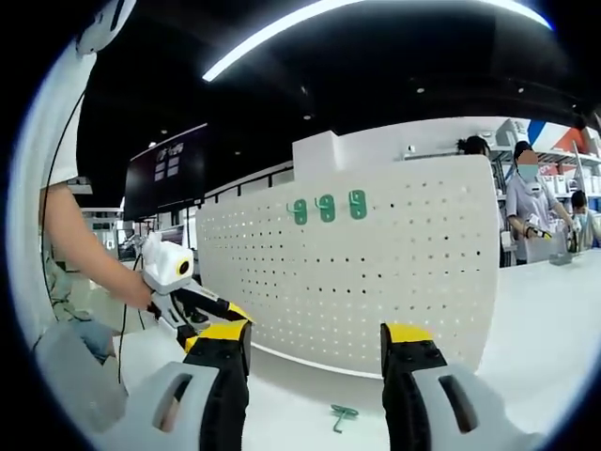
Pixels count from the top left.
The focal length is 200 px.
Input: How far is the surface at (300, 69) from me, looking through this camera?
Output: approx. 68.4 inches
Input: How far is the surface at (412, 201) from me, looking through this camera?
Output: approx. 10.1 inches
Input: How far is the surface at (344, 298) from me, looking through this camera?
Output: approx. 12.3 inches
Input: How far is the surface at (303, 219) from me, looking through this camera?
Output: approx. 13.6 inches
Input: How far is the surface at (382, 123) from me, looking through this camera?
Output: approx. 103.3 inches
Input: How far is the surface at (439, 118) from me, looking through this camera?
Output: approx. 84.1 inches
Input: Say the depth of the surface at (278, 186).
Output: approx. 14.6 inches
